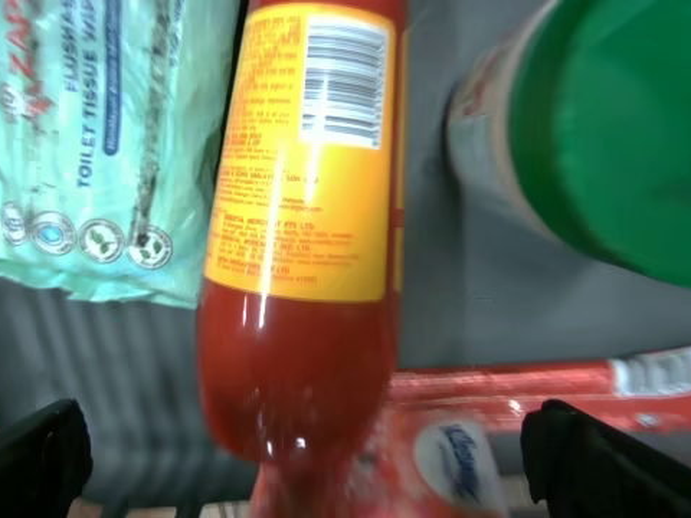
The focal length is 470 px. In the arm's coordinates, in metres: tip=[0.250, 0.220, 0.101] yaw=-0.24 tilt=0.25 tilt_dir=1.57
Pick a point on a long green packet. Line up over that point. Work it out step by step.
Long green packet: at (108, 66)
Going straight down, the gripper lands at: (315, 377)
Gap right in the picture ≈ -0.063 m
Gap up in the picture ≈ 0.079 m
Picture right, in the arm's axes = (cos(yaw), sin(yaw)) = (cos(-0.24), sin(-0.24)) = (0.971, -0.238)
Picture up, in the arm's axes = (-sin(yaw), cos(yaw)) = (0.238, 0.971)
Move = gap right * picture right + gap up * picture up = -0.063 * (0.971, -0.238) + 0.079 * (0.238, 0.971) = (-0.042, 0.092) m
New position = tip + move = (0.250, 0.220) + (-0.042, 0.092) = (0.208, 0.312) m
Length of the move = sqrt((-0.042)^2 + 0.092^2) = 0.101 m
Lined up before the move (within 0.02 m)? 0.101 >= 0.02, so no
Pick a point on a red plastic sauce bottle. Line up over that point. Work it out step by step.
Red plastic sauce bottle: at (298, 315)
Going straight down, the gripper lands at: (315, 377)
Gap right in the picture ≈ -0.004 m
Gap up in the picture ≈ 0.017 m
Picture right, in the arm's axes = (cos(yaw), sin(yaw)) = (cos(-0.24), sin(-0.24)) = (0.971, -0.238)
Picture up, in the arm's axes = (-sin(yaw), cos(yaw)) = (0.238, 0.971)
Move = gap right * picture right + gap up * picture up = -0.004 * (0.971, -0.238) + 0.017 * (0.238, 0.971) = (0.000, 0.017) m
New position = tip + move = (0.250, 0.220) + (0.000, 0.017) = (0.250, 0.237) m
Length of the move = sqrt(0.000^2 + 0.017^2) = 0.017 m
Lined up before the move (within 0.02 m)? 0.017 < 0.02, so yes
